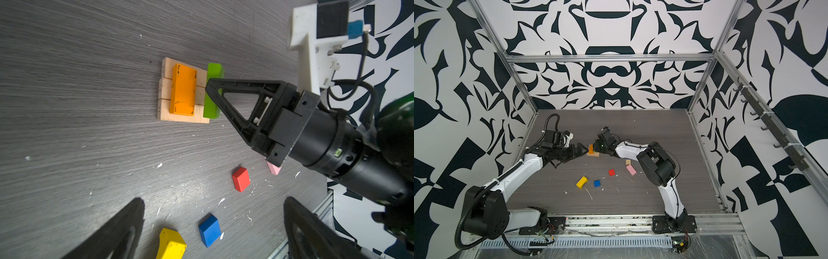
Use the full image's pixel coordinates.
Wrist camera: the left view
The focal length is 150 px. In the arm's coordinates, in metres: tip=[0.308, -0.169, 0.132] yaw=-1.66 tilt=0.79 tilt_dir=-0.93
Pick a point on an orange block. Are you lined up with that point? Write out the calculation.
Orange block: pixel (183, 90)
Going straight down, the gripper lands at: (154, 168)
Error right in the picture ≈ 0.026 m
Error up in the picture ≈ 0.094 m
Picture right, in the arm's axes = (cos(yaw), sin(yaw)) = (cos(-1.66), sin(-1.66)) = (-0.089, -0.996)
Picture up, in the arm's axes = (-sin(yaw), cos(yaw)) = (0.996, -0.089)
Move = error right · picture right + error up · picture up = 0.026 · (-0.089, -0.996) + 0.094 · (0.996, -0.089) = (0.091, -0.034) m
Target = tip + move = (0.308, -0.169) + (0.091, -0.034) = (0.399, -0.203) m
Distance to move = √(0.091² + (-0.034)²) = 0.097 m
Lined up (within 0.02 m)? 0.097 ≥ 0.02, so no
